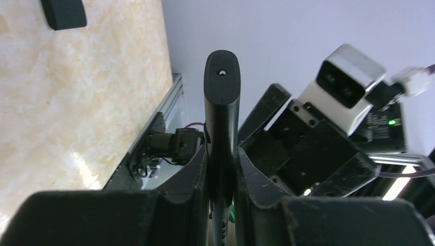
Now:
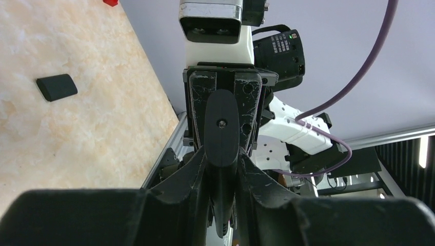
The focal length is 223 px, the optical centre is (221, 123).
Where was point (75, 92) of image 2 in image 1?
[84, 24]
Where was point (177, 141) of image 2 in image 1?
[167, 106]
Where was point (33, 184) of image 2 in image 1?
[18, 138]
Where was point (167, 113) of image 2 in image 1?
[165, 72]
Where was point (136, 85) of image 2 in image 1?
[144, 32]
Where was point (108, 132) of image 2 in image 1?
[109, 84]
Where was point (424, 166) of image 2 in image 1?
hidden
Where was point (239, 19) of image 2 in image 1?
moved
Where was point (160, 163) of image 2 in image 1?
[149, 127]
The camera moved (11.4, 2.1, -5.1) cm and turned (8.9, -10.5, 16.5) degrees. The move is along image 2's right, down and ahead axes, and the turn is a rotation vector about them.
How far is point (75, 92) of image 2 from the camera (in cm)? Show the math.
Match in image 1: (84, 24)
Lens distortion: small
With the camera's turn undone = (84, 24) rotated by (-8.9, 10.5, -16.5) degrees = (124, 101)
Disparity in x = 124 - 75 = 49 px
Pixels from centre = 124 - 221 = -97 px
Depth = (focal length · move right - pixels from centre · move ahead) / disparity = (223 · 11.4 - (-97) · (-5.1)) / 49 = (2542.2 - 494.7) / 49 = 2047.5 / 49 = 41.8 cm
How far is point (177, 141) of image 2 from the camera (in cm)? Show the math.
Match in image 1: (167, 106)
Lens distortion: small
With the camera's turn undone = (167, 106) rotated by (-8.9, 10.5, -16.5) degrees = (211, 150)
Disparity in x = 211 - 177 = 34 px
Pixels from centre = 211 - 221 = -10 px
Depth = (focal length · move right - pixels from centre · move ahead) / disparity = (223 · 11.4 - (-10) · (-5.1)) / 34 = (2542.2 - 51) / 34 = 2491.2 / 34 = 73.3 cm
